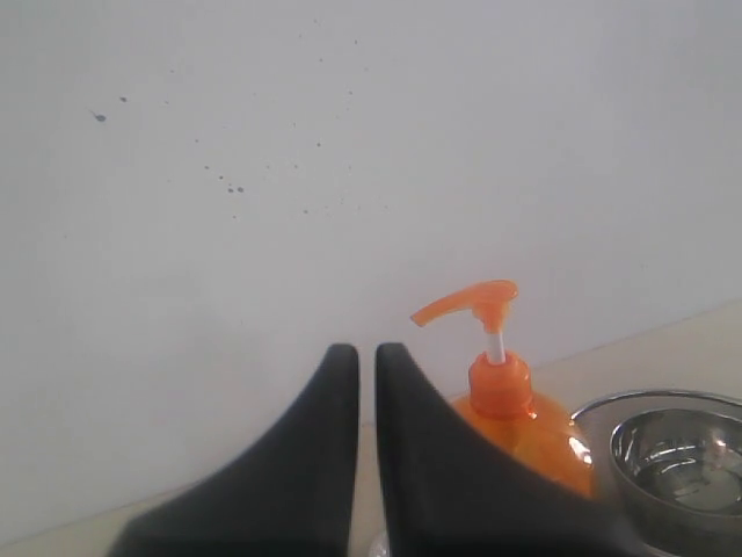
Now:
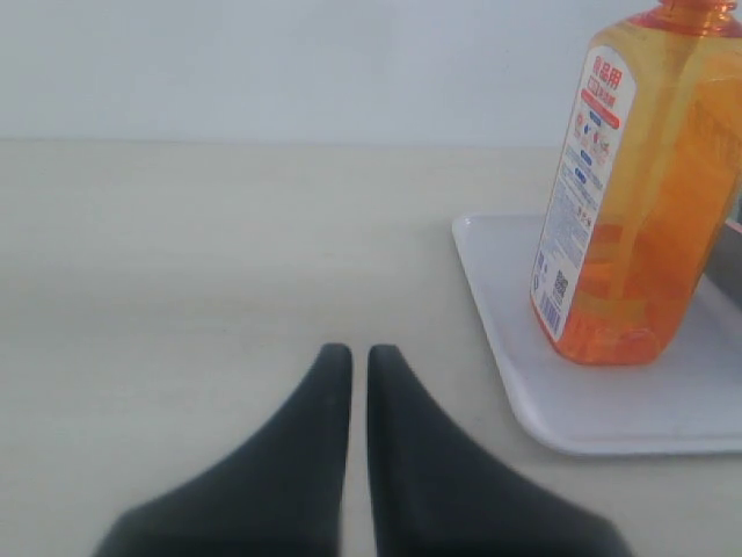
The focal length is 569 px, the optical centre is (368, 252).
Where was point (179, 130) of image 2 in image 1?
[67, 508]
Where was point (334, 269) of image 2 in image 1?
out of view
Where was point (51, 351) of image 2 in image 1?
out of view
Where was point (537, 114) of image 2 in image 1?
hidden
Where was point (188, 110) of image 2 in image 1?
[74, 487]
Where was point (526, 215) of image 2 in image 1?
hidden
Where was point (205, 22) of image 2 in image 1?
[80, 405]
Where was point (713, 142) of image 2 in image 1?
hidden
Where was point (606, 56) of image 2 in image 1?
hidden
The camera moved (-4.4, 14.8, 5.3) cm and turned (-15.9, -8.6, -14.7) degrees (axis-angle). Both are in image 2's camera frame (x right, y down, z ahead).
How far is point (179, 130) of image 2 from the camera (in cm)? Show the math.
Same point in image 1: (67, 508)
Lens distortion: small
With the camera's turn undone = (67, 508) rotated by (15.9, 8.6, 14.7) degrees = (154, 264)
Parallax in y = 264 - 130 = 134 px
Pixels from centre = 264 - 252 = 12 px
Depth = (focal length · move down - pixels from centre · move ahead) / parallax = (569 · 14.8 - 12 · 5.3) / 134 = (8421.2 - 63.6) / 134 = 8357.6 / 134 = 62.4 cm
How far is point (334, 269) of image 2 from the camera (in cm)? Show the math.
Same point in image 1: out of view, so can't triangulate
Depth by eye ≈ 46.8 cm
